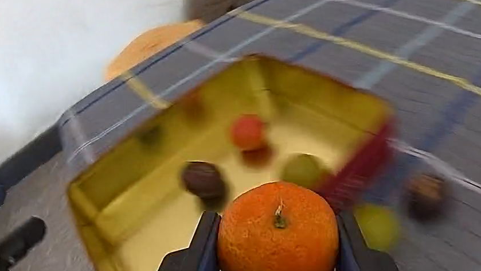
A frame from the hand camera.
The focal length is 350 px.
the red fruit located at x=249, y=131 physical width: 0.031 m
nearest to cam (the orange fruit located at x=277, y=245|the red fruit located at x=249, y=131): the orange fruit
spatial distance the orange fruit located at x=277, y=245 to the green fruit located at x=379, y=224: 0.125 m
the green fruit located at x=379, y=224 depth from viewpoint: 0.202 m
